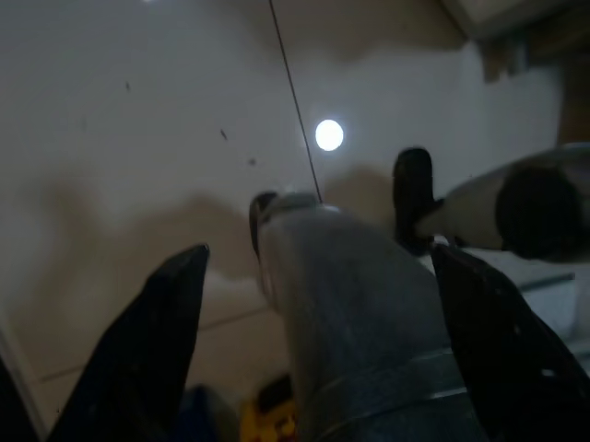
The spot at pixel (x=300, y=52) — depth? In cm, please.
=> 57.9
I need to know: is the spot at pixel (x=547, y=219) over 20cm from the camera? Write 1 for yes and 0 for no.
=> 1
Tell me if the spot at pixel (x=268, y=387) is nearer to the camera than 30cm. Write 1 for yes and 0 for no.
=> 0
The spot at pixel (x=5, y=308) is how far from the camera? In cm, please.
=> 55.0
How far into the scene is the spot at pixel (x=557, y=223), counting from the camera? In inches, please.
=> 11.2
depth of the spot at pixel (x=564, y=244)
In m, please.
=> 0.285
